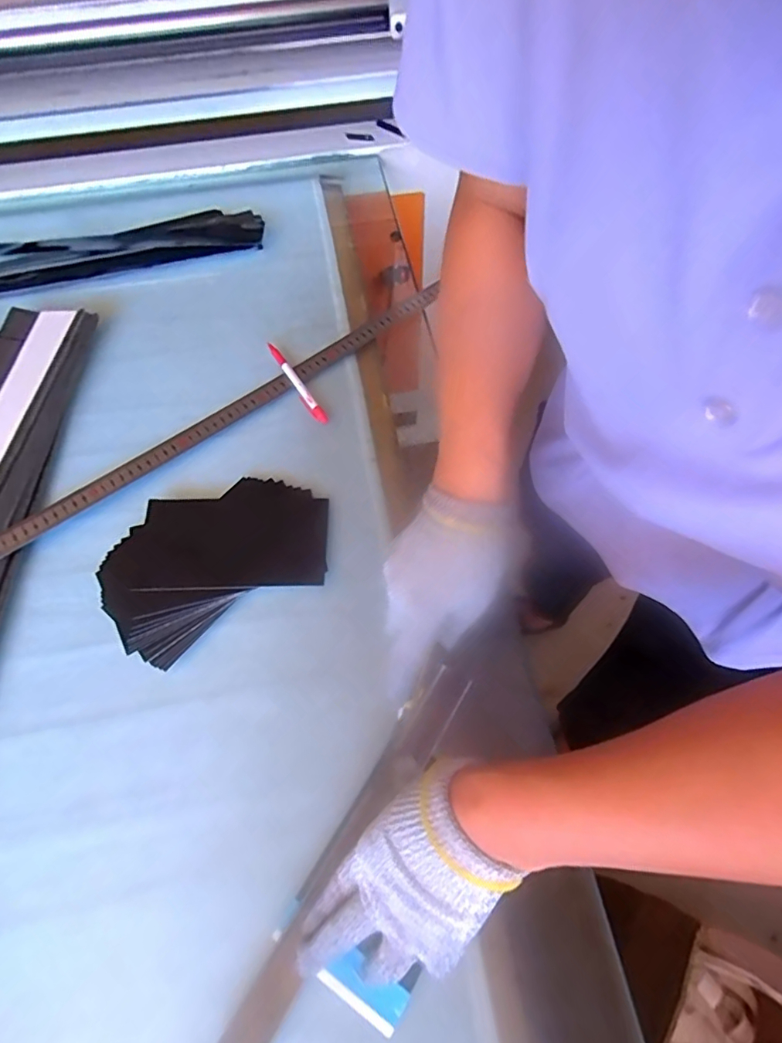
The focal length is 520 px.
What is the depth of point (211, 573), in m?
0.489
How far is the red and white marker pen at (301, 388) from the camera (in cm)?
59.4
